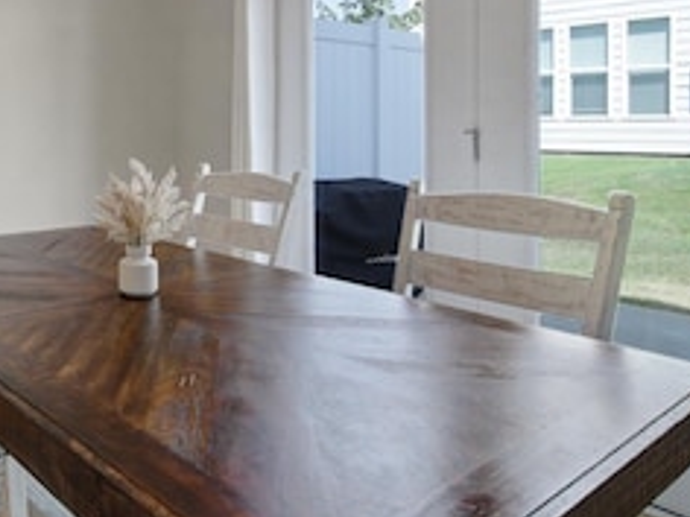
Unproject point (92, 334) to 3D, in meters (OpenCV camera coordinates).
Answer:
(-0.41, 0.12, 1.11)

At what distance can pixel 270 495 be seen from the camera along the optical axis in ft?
2.35

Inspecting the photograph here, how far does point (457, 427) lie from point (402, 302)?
514 millimetres

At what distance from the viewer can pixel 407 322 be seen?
1.30 meters

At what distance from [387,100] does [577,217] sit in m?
1.41

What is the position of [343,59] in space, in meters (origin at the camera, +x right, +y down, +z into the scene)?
(-0.02, -0.80, 2.89)

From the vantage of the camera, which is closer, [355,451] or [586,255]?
[355,451]

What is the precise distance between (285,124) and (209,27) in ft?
2.23

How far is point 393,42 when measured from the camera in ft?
8.88

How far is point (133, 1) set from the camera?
3116 millimetres

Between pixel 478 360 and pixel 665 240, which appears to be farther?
pixel 665 240

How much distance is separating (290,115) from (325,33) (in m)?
0.36

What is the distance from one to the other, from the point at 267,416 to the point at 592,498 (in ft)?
1.05

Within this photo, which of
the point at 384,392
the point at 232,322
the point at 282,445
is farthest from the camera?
the point at 232,322

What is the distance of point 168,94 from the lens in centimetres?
336

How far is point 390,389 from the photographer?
1007 mm

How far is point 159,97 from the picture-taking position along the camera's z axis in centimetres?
332

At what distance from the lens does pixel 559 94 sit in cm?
234

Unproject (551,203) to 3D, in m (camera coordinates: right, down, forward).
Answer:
(0.36, -0.12, 1.53)

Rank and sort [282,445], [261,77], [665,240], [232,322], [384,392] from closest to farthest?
[282,445] → [384,392] → [232,322] → [665,240] → [261,77]

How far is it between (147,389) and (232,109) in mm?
2287

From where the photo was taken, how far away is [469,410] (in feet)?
3.16

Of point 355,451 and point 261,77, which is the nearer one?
point 355,451
